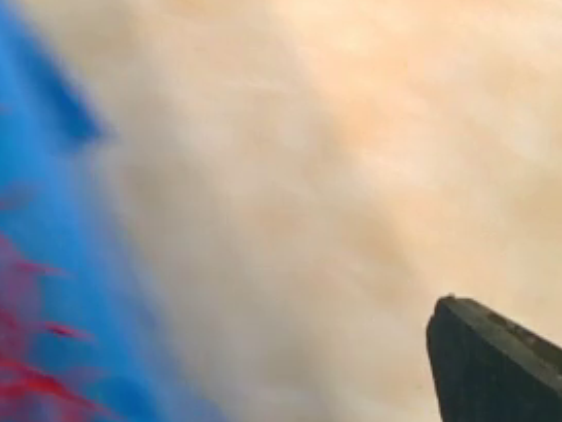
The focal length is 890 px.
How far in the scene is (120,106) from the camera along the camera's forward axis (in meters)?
0.362

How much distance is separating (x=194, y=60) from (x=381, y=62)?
0.076 metres

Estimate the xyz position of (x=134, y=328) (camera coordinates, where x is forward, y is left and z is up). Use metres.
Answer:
(0.218, 0.036, -0.029)

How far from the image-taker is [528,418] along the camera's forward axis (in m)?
0.114

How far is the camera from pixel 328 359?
1.039 ft

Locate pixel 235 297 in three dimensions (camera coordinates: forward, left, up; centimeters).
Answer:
(32.9, 1.7, -3.2)

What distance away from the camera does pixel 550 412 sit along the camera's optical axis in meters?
0.108

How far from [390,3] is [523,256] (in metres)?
0.114

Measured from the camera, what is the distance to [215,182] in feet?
1.130

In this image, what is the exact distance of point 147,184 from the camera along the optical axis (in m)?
0.349

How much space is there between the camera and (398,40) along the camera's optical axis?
0.353 metres

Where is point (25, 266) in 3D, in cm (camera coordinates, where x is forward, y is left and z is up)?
(34.1, 10.0, -2.2)

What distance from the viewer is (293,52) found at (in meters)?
0.357

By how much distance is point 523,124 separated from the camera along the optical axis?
334mm

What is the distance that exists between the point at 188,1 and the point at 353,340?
0.159 meters

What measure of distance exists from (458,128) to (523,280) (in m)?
0.061
